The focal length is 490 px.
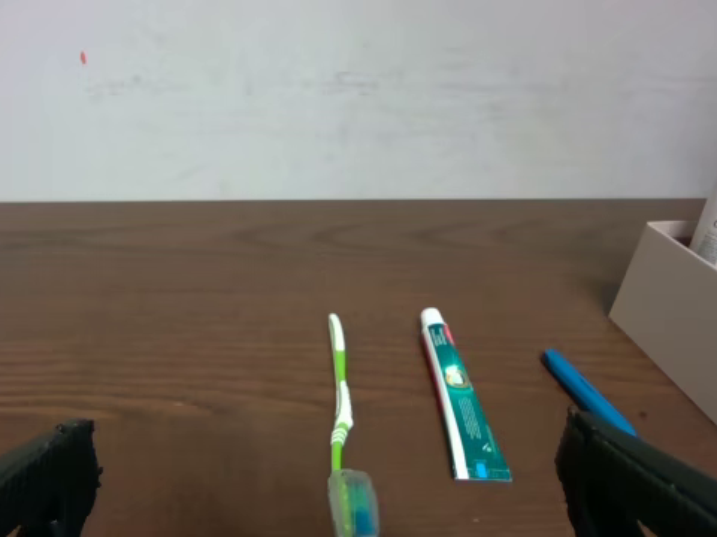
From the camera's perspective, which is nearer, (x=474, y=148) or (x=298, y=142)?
(x=298, y=142)

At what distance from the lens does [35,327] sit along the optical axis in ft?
1.206

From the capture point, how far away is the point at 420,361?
0.371 metres

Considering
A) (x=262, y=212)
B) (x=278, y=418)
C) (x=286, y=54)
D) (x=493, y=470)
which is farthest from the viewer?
(x=262, y=212)

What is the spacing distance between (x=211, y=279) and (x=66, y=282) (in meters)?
0.132

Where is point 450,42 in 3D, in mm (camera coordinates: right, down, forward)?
(100, -250, 543)

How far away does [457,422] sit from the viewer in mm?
306

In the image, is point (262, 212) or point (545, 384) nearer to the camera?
point (545, 384)

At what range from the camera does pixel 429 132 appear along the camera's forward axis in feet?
1.953

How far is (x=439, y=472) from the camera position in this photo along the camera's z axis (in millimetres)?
289

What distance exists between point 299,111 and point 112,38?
0.693 ft

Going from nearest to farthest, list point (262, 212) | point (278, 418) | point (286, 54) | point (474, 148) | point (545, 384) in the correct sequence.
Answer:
point (278, 418) < point (545, 384) < point (286, 54) < point (262, 212) < point (474, 148)

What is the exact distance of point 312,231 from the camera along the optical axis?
54.2 centimetres

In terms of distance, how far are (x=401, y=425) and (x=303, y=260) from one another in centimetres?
22.1

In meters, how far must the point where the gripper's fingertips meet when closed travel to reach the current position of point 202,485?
0.207

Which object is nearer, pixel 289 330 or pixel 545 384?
pixel 545 384

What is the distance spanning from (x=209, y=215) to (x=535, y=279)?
0.364 metres

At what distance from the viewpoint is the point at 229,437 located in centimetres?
29.5

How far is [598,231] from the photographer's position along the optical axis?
1.931 feet

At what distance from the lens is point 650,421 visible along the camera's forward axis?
338 mm

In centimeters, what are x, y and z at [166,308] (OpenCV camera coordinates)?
(-16.5, 3.4, 40.3)

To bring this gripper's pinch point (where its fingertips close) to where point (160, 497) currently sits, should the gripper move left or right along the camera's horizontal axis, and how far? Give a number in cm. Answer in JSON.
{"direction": "left", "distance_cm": 10.0}

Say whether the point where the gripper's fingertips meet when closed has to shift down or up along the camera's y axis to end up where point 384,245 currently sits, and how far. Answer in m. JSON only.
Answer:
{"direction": "up", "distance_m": 0.059}

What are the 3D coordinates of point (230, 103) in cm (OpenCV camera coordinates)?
(-14.6, -18.8, 54.1)

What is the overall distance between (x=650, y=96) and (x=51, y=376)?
27.52 inches

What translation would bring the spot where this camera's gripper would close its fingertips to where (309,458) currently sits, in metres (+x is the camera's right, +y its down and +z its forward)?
(-0.021, 0.080, 0.193)

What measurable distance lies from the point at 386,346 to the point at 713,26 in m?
0.544
